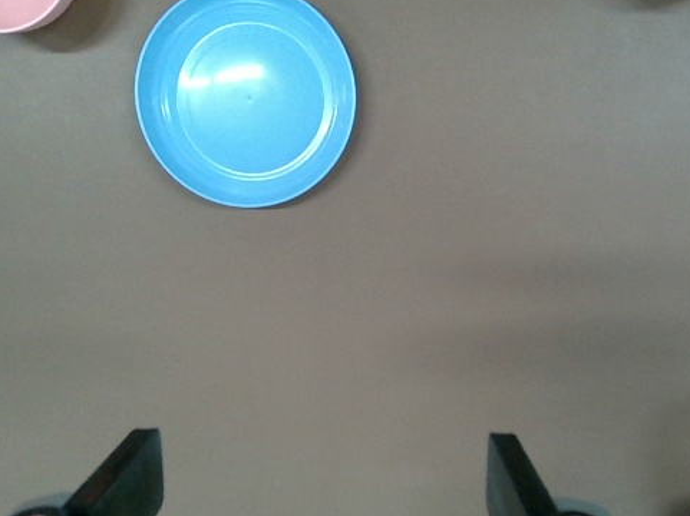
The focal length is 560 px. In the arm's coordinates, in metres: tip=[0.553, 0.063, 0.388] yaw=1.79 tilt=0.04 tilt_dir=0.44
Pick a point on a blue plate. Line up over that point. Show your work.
Blue plate: pixel (246, 93)
Going straight down, the gripper lands at: (348, 244)
Error right in the picture ≈ -0.094 m
Error up in the picture ≈ 0.144 m
Picture right, in the arm's axes = (cos(yaw), sin(yaw)) = (cos(1.79), sin(1.79)) = (-0.217, 0.976)
Picture up, in the arm's axes = (-sin(yaw), cos(yaw)) = (-0.976, -0.217)
Move = error right × picture right + error up × picture up = -0.094 × (-0.217, 0.976) + 0.144 × (-0.976, -0.217) = (-0.120, -0.123) m
Target = tip + move = (0.553, 0.063) + (-0.120, -0.123) = (0.433, -0.060) m
Distance to move = √((-0.120)² + (-0.123)²) = 0.172 m
Already lined up (within 0.02 m)? 0.172 ≥ 0.02, so no
